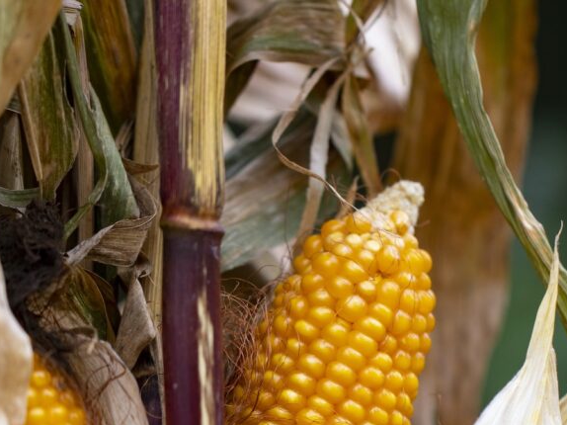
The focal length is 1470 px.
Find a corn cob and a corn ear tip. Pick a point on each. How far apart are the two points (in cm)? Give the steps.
Corn cob: at (337, 367), depth ≈ 59.3 cm
Corn ear tip: at (396, 202), depth ≈ 63.9 cm
Offset in the image plane ≈ 7.5 cm
Depth offset = 63.9 - 59.3 = 4.6 cm
Straight-line distance = √(offset in the image plane² + depth offset²) = √(7.5² + 4.6²) = 8.8 cm
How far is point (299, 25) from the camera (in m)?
0.712
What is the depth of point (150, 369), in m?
0.601
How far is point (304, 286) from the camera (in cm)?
60.8
